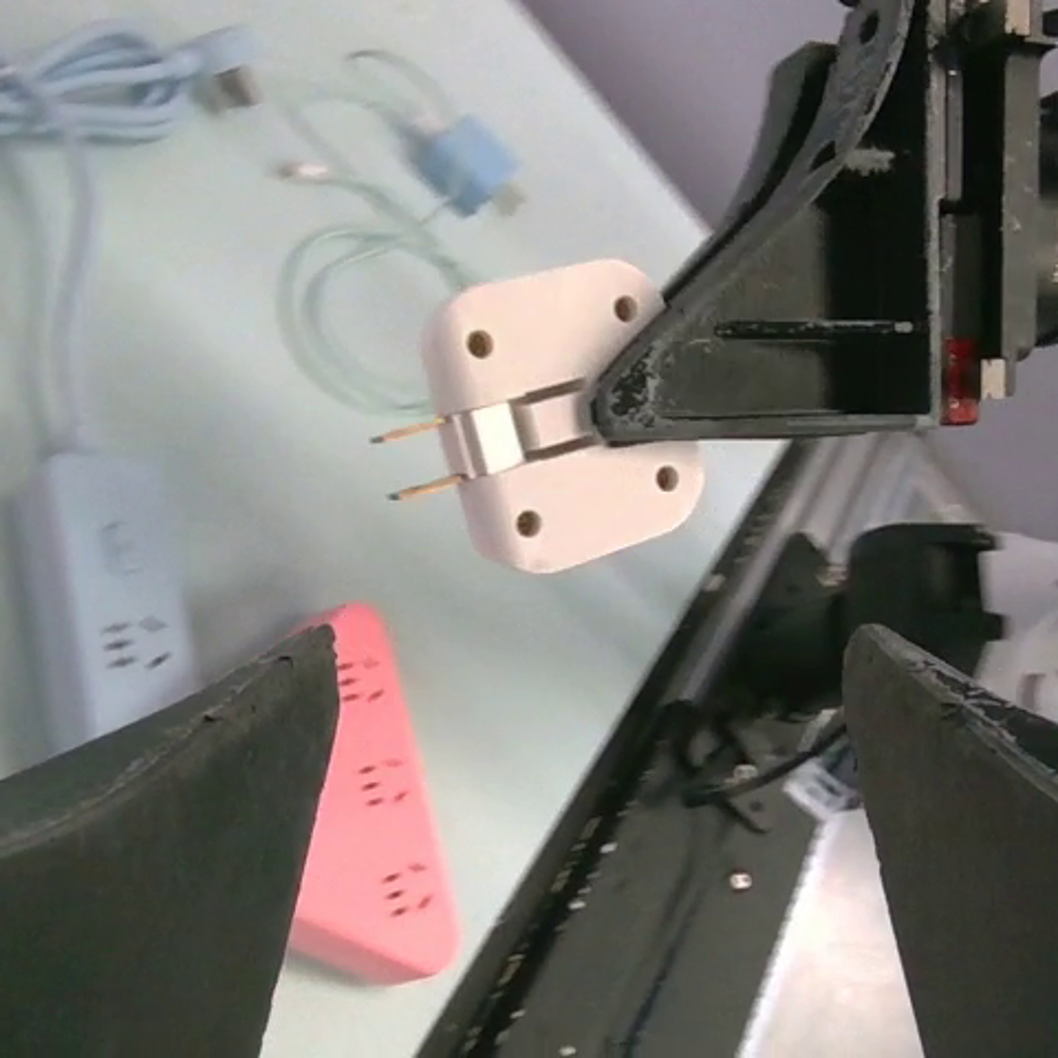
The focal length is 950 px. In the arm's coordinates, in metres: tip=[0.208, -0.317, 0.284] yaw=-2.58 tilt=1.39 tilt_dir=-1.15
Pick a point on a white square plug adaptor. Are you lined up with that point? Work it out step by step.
White square plug adaptor: pixel (569, 497)
Going straight down, the gripper lands at: (154, 862)
Error right in the picture ≈ 0.022 m
Error up in the picture ≈ 0.052 m
Picture right, in the arm's axes = (cos(yaw), sin(yaw)) = (cos(-2.58), sin(-2.58)) = (-0.846, -0.533)
Picture up, in the arm's axes = (-sin(yaw), cos(yaw)) = (0.533, -0.846)
Move = error right × picture right + error up × picture up = 0.022 × (-0.846, -0.533) + 0.052 × (0.533, -0.846) = (0.009, -0.056) m
Target = tip + move = (0.208, -0.317) + (0.009, -0.056) = (0.217, -0.373) m
Distance to move = √(0.009² + (-0.056)²) = 0.057 m
Lined up (within 0.02 m)? 0.057 ≥ 0.02, so no
